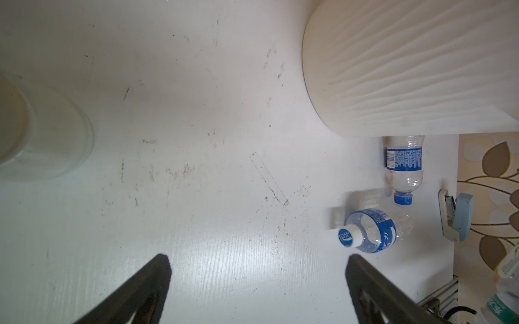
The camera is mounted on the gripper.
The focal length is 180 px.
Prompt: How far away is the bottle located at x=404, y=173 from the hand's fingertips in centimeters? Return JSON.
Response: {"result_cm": 38.1}

